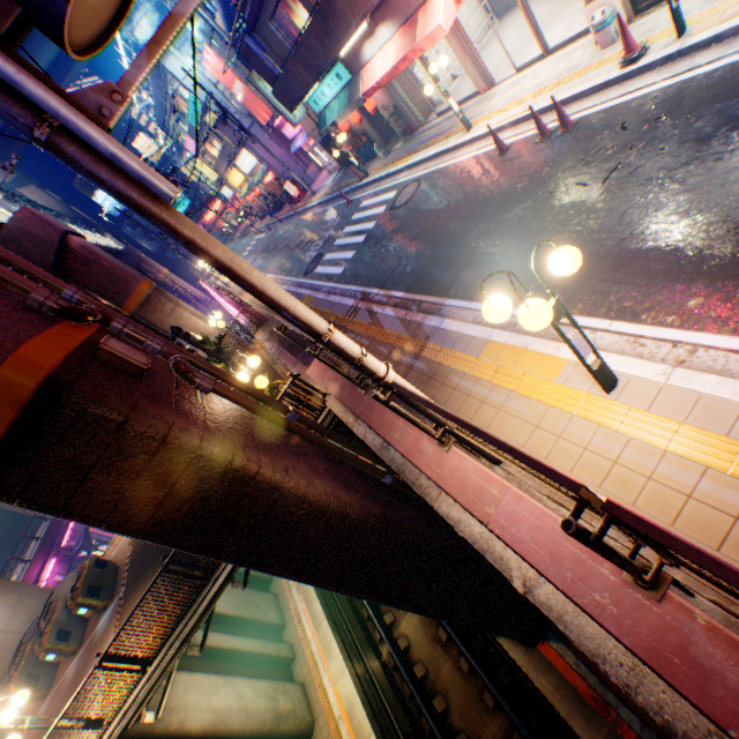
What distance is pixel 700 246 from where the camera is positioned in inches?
190

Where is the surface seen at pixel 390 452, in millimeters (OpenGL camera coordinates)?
(370, -1430, -6398)

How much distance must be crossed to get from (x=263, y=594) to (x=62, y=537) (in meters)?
20.8

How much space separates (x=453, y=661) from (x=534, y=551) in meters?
10.7

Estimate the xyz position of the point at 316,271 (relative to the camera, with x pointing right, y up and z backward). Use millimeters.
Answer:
(-2417, 4489, -17000)

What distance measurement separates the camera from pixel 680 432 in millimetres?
3773

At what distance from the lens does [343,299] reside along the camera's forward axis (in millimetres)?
12297

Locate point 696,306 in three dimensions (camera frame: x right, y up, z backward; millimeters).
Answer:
(3973, 764, -4484)

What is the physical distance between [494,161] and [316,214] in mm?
15861

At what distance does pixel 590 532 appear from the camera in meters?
2.05

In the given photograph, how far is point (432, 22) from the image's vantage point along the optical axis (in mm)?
10586

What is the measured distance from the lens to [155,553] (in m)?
12.2

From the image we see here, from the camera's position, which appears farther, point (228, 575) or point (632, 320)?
point (228, 575)

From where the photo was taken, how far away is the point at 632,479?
12.7 feet

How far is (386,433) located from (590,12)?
35.3 feet

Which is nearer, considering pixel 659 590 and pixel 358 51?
pixel 659 590

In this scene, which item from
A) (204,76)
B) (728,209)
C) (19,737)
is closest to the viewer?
(728,209)

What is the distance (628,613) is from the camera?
2594mm

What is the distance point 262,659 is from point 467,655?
7.44 metres

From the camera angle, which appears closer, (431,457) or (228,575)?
(431,457)

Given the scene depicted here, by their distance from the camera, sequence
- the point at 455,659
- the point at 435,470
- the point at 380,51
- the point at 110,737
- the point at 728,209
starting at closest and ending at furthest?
the point at 435,470 → the point at 728,209 → the point at 110,737 → the point at 455,659 → the point at 380,51

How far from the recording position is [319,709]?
12.0 meters

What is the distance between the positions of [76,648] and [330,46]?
22458 millimetres
